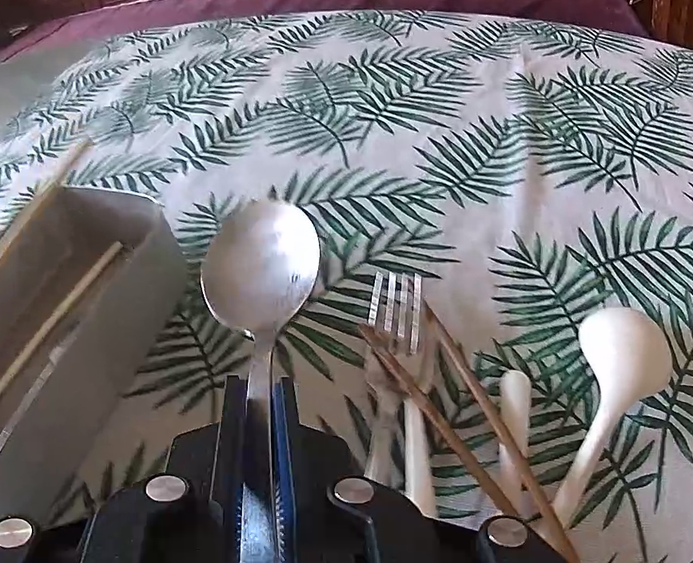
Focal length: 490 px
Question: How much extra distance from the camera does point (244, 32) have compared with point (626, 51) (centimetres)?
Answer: Close to 12.4 centimetres.

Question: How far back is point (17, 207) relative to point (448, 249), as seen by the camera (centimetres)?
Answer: About 9.3 centimetres.

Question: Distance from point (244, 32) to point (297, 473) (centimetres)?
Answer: Around 59.5 centimetres.

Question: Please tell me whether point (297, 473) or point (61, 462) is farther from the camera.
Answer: Farther: point (61, 462)

